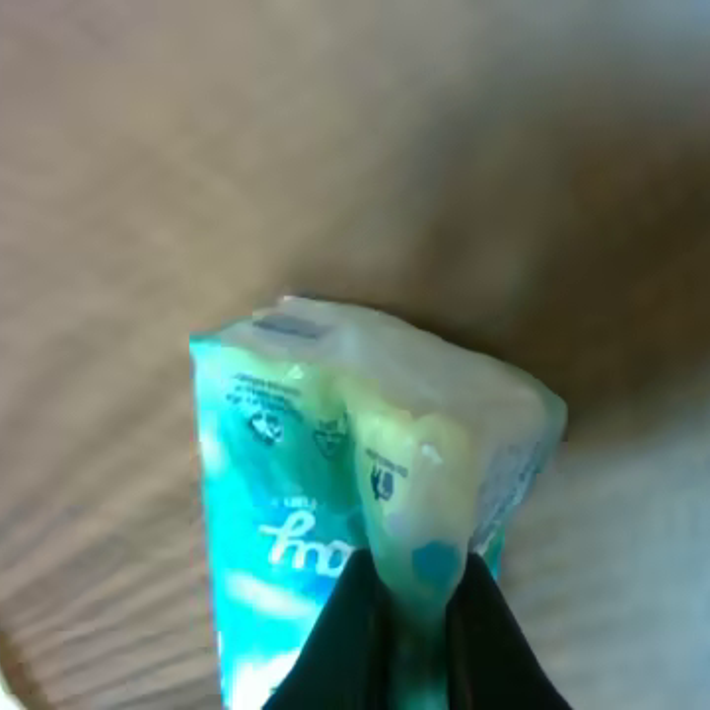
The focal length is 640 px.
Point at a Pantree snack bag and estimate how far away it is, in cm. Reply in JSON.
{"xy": [377, 434], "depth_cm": 8.0}
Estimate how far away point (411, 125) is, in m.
0.103
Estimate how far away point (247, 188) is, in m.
0.117
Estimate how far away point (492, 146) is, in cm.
10.0
